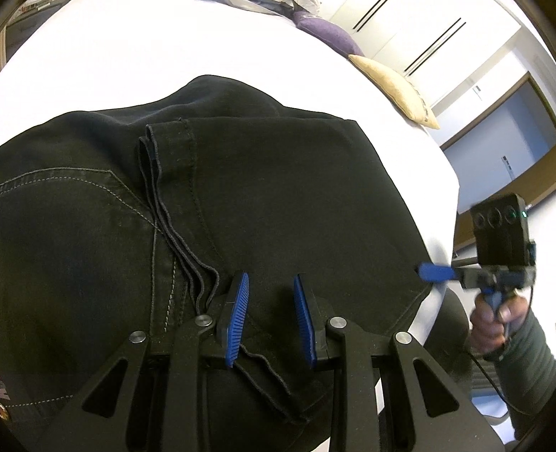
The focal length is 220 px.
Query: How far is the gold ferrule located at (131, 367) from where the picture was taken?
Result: I don't see any gold ferrule in this image.
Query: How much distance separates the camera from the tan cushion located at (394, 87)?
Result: Approximately 68.7cm
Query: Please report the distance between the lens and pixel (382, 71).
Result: Approximately 70.3cm
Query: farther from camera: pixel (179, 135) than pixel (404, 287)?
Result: No
